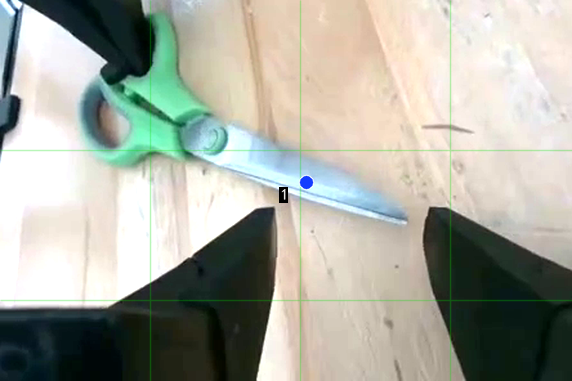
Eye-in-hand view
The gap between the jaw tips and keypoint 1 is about 3 cm.
